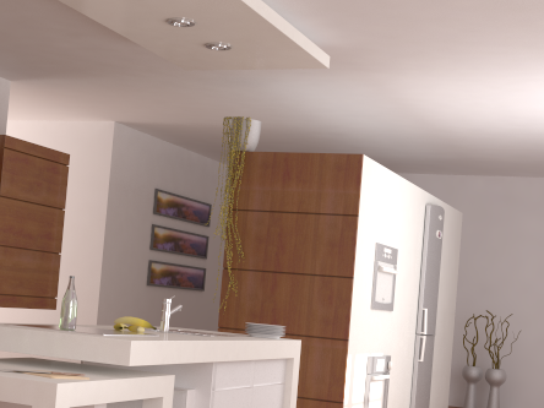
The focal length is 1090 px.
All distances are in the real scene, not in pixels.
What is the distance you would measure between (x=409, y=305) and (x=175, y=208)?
321 centimetres

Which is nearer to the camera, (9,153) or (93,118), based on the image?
(9,153)

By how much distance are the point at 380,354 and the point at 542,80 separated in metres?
2.22

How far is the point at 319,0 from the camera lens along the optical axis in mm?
5464

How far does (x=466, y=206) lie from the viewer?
1161 cm

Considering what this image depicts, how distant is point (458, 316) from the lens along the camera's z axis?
37.7 feet

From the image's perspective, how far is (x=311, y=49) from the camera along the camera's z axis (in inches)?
237

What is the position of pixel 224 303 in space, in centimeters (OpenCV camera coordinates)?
(-32, 67, 731)

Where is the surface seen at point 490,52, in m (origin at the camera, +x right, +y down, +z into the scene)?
(1.21, -0.85, 6.30)

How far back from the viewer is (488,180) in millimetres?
11561

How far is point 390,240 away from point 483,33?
2342 mm

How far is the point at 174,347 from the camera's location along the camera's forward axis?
4.57m

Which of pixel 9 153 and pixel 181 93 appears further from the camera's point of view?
pixel 181 93

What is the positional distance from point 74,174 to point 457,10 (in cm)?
510

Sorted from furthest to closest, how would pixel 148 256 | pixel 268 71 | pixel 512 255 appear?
pixel 512 255 → pixel 148 256 → pixel 268 71

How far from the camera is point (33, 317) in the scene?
9.75 meters

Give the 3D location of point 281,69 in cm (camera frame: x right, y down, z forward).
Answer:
(5, -87, 709)

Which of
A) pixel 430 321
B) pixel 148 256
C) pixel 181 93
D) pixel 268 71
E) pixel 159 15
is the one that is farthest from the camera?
pixel 148 256

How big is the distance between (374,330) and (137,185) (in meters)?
3.39

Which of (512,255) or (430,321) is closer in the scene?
(430,321)

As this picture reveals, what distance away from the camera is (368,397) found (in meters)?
7.47

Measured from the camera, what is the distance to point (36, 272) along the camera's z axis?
7865 mm

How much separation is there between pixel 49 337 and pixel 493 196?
7.90m
